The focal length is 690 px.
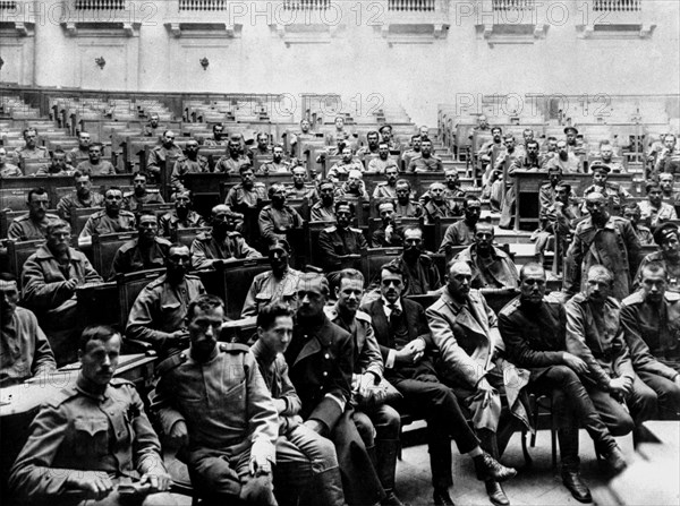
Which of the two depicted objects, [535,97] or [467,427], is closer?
[467,427]

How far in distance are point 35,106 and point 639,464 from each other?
1163 cm

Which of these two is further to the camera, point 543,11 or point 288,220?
point 543,11

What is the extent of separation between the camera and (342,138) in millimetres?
10039

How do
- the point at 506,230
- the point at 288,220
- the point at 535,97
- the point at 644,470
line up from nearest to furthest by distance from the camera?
the point at 644,470, the point at 288,220, the point at 506,230, the point at 535,97

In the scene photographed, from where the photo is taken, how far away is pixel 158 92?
13.6 meters

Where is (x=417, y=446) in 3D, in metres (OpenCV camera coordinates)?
(0.43, 1.08, 3.86)

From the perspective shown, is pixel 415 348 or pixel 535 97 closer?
pixel 415 348

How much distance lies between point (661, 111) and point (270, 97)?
7625mm

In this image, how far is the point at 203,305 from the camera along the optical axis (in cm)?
270

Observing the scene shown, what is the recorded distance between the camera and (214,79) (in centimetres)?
1515

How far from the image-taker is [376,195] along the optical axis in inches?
298

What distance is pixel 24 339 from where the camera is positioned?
325 cm

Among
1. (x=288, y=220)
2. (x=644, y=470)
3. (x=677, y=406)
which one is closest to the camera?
(x=644, y=470)

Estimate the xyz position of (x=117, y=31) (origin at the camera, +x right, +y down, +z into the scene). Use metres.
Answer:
(-4.85, -4.84, 15.10)

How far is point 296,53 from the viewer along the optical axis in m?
14.9

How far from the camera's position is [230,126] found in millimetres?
10906

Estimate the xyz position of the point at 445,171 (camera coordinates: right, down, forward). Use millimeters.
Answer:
(1258, -969, 8234)

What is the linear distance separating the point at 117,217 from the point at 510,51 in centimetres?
1127

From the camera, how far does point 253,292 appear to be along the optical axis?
4.38m

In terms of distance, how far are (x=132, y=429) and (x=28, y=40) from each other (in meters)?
14.9

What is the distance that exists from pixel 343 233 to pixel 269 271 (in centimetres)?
123

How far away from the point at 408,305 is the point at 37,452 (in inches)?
80.7
